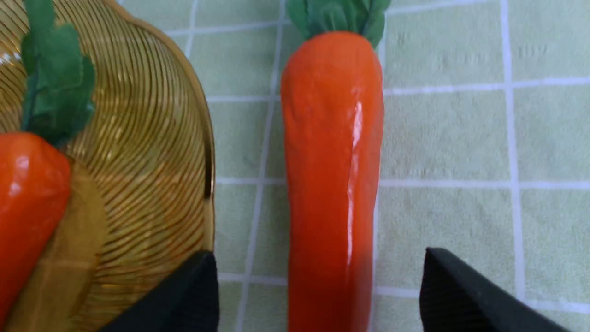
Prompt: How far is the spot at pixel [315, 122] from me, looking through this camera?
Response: Approx. 0.130 m.

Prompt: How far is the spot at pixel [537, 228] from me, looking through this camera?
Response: Approx. 0.138 m.

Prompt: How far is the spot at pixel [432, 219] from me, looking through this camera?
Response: Approx. 0.148 m.

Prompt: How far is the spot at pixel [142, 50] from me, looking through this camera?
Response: Approx. 0.168 m.

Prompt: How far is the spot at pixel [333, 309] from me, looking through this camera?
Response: Approx. 0.121 m.

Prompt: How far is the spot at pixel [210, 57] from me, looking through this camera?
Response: Approx. 0.199 m.

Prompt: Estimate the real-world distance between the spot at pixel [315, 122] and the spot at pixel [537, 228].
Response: Approx. 0.081 m.

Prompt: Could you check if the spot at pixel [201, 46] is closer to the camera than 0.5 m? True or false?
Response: True.

